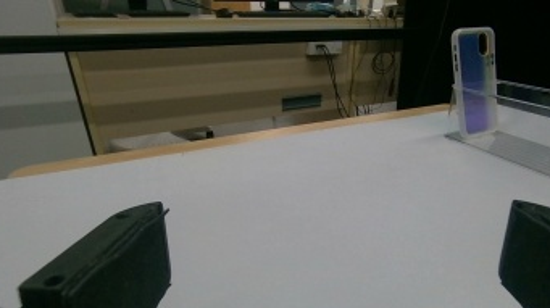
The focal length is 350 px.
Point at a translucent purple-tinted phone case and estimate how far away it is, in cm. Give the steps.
Pixel: (473, 79)
Edges: (474, 28), (474, 136)
Apparent size = 136 - 28 = 108 px
True size ≈ 14.8 cm
Depth = focal length · true size / apparent size = 350 · 14.8 / 108 = 48.0 cm
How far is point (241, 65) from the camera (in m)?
1.480
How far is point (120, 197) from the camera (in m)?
0.341
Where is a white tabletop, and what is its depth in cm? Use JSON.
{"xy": [316, 210], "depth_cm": 32.4}
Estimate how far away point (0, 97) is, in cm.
113.8
